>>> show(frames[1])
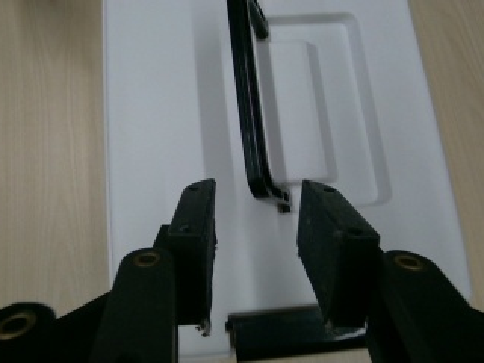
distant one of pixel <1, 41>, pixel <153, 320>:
pixel <1, 41>
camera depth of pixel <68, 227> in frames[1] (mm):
291
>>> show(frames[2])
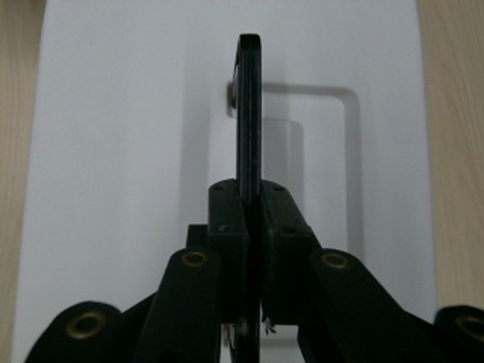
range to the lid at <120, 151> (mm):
149
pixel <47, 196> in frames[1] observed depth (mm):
295
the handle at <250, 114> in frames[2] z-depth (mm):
92
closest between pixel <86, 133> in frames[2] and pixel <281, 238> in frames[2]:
pixel <281, 238> in frames[2]
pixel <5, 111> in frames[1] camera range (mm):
307
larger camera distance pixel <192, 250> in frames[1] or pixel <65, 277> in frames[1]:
pixel <65, 277> in frames[1]
